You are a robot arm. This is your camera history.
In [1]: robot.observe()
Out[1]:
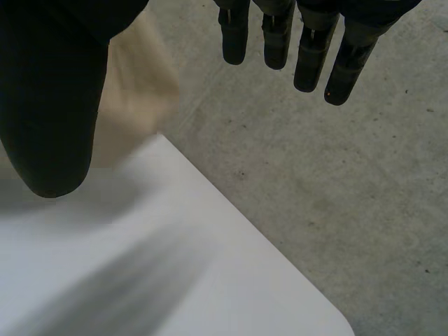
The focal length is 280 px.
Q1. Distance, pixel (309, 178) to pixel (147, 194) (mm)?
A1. 367 mm

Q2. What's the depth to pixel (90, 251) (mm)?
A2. 345 mm

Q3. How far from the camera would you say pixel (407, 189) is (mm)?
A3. 576 mm

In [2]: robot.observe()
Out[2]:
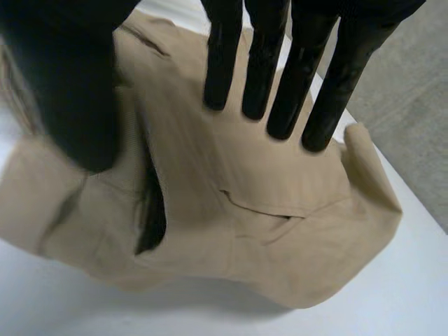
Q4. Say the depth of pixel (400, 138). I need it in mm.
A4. 591 mm

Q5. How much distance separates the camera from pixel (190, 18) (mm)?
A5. 451 mm

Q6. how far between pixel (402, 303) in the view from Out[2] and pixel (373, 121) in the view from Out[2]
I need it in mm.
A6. 412 mm

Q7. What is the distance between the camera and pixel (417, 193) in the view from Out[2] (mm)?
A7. 573 mm

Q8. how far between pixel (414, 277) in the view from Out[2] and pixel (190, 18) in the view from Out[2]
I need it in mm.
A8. 510 mm

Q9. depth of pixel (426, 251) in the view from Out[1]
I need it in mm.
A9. 580 mm

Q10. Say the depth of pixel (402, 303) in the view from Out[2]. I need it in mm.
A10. 342 mm

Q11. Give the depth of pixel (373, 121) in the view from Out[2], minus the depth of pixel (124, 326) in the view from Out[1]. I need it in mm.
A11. 323 mm

